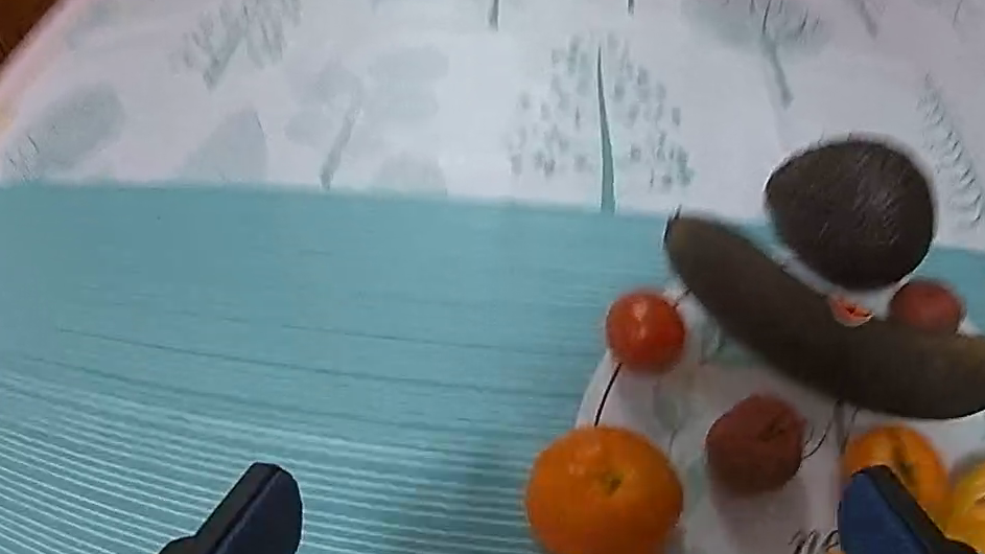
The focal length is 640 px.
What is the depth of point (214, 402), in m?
0.21
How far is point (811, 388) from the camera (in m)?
0.22
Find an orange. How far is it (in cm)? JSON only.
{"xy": [604, 498], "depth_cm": 17.0}
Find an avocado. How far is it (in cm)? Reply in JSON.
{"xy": [853, 206], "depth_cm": 22.0}
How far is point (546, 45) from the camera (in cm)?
33.1
